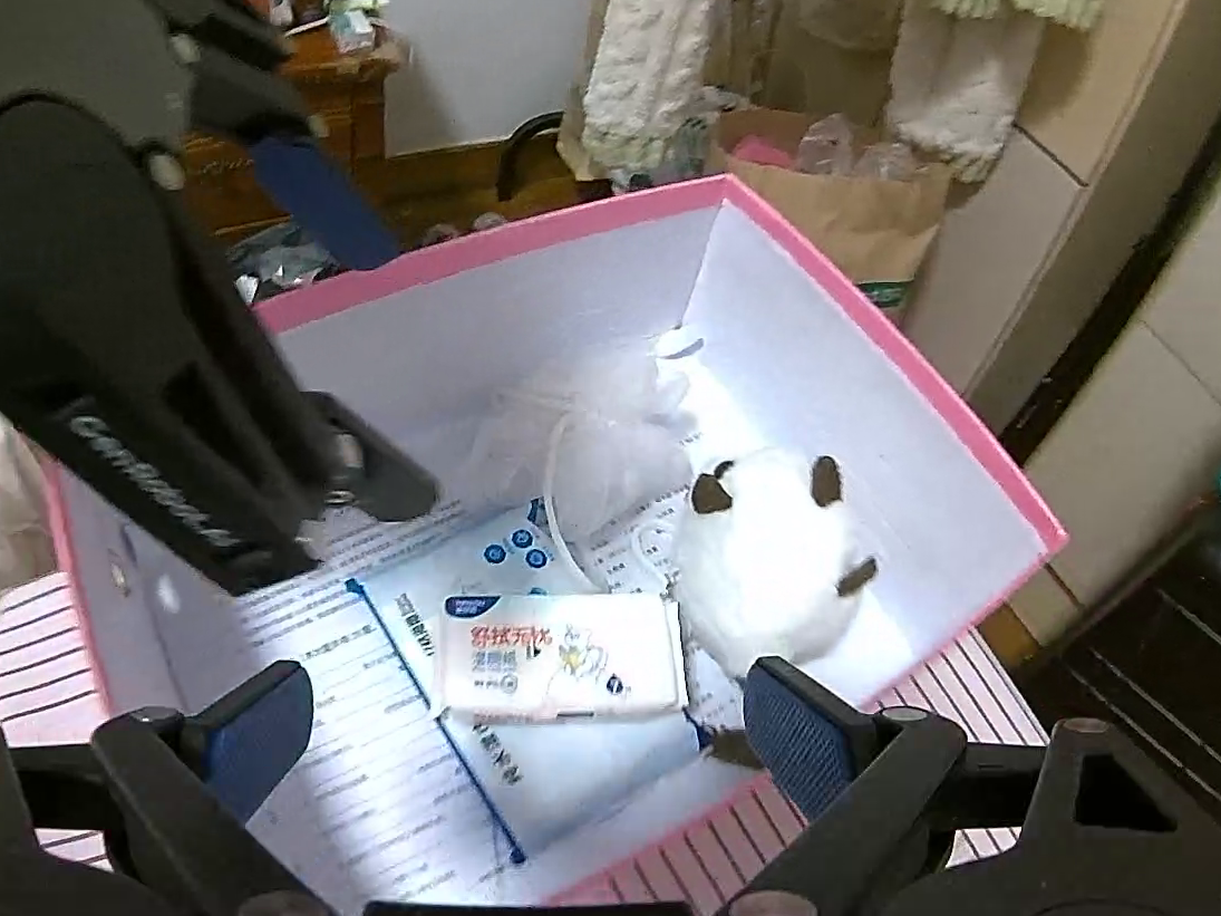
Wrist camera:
Sweeping the wipes pack away from the panda means moving it which way in the image, left or right?
A) right
B) left
B

Suppose a gust pushed the wipes pack leftward in the camera's view. Would that bring it nearer to the panda side to side?
A) no
B) yes
A

If your eyes travel up the frame, which of the panda or the pouf is the final one they meet?
A) the pouf
B) the panda
A

